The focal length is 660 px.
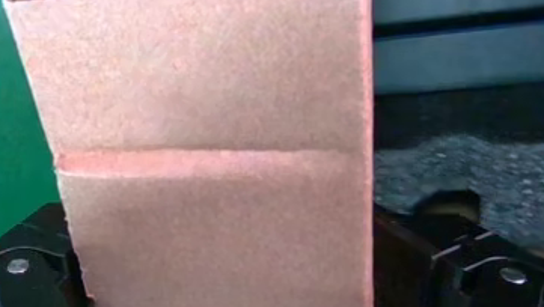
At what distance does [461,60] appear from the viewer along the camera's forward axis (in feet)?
1.365

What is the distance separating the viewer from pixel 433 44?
41.5cm

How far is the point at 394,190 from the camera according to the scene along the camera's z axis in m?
0.402

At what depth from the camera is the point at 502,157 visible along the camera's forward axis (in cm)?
37.4

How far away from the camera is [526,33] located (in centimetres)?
40.6

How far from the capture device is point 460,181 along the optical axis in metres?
0.388

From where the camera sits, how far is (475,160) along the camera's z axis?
0.380 metres
